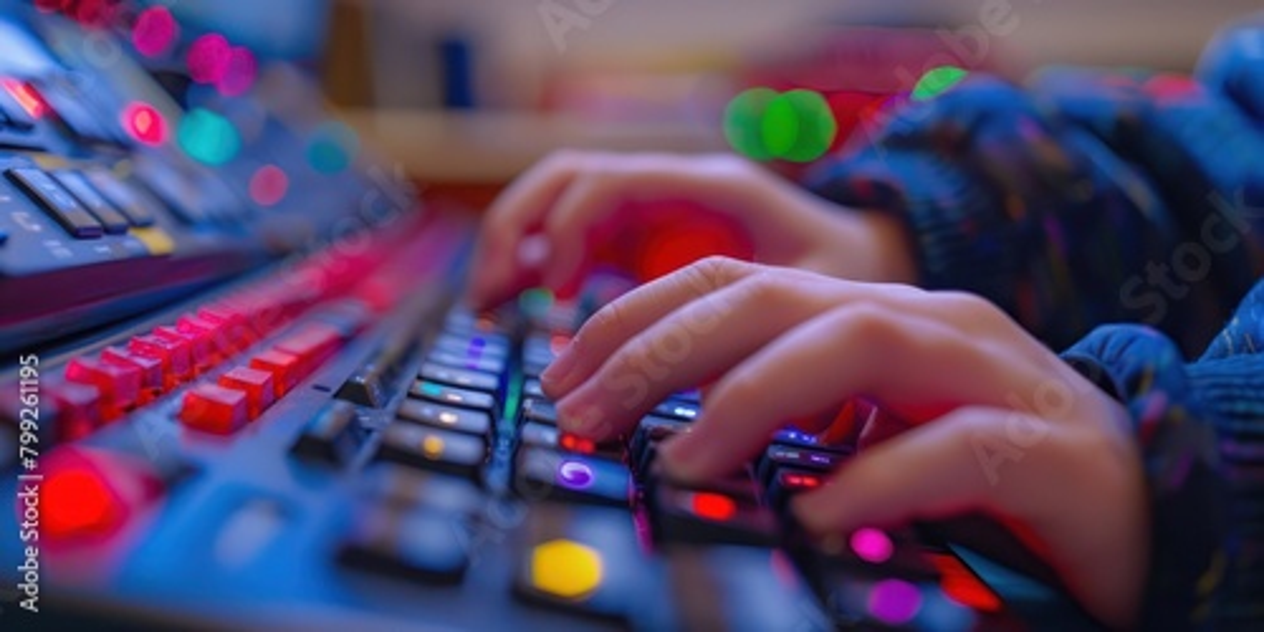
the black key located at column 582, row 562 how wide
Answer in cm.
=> approximately 1.4 cm
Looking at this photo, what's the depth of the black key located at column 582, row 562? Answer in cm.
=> approximately 20.2 cm
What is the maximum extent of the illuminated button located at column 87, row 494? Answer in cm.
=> approximately 1.8 cm
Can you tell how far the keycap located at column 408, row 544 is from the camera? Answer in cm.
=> approximately 19.4 cm
